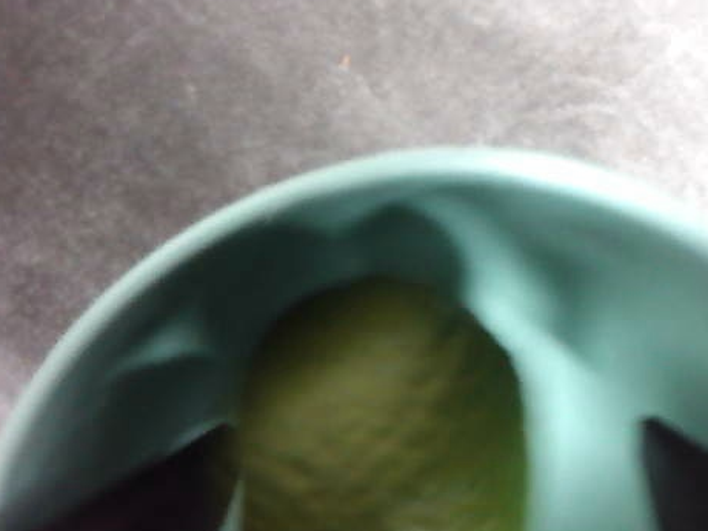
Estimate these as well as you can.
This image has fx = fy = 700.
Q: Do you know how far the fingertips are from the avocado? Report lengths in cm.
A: Approx. 2.5 cm
